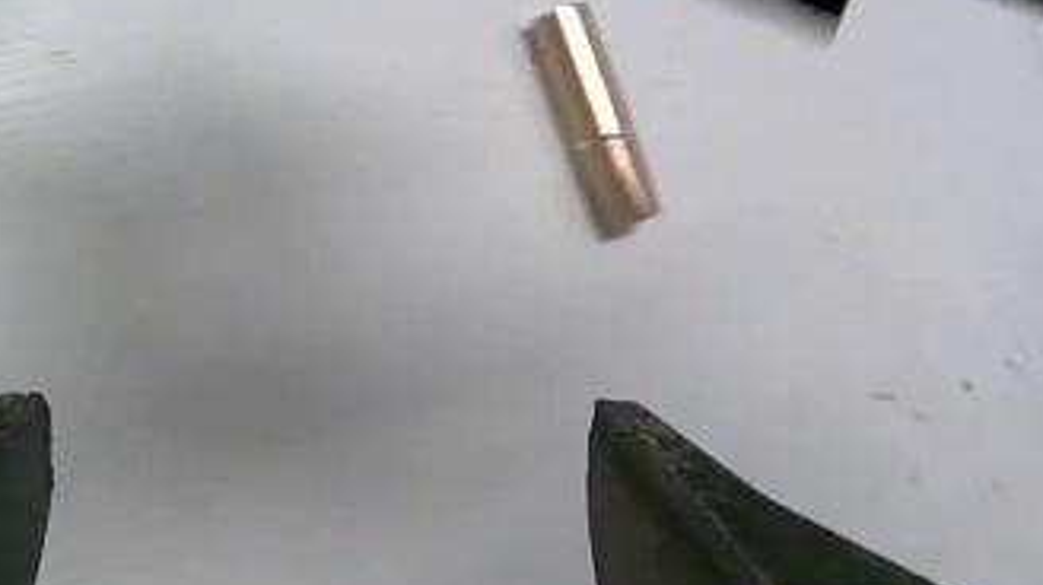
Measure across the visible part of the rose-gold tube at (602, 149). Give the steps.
Physical size: about 8.1 cm
Opposite edges: (552, 12), (632, 230)
Size in pixels = sqrt((632 - 552)^2 + (230 - 12)^2) = 232 px
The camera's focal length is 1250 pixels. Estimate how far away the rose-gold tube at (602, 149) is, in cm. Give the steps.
Distance from the camera = focal length * physical size / size in pixels = 1250 * 8.1 / 232 = 43.6 cm
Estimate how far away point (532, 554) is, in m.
0.413
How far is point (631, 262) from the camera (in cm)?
45.2
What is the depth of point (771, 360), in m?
0.476
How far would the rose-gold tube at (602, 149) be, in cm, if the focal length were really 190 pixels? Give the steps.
Distance from the camera = focal length * physical size / size in pixels = 190 * 8.1 / 232 = 6.6 cm
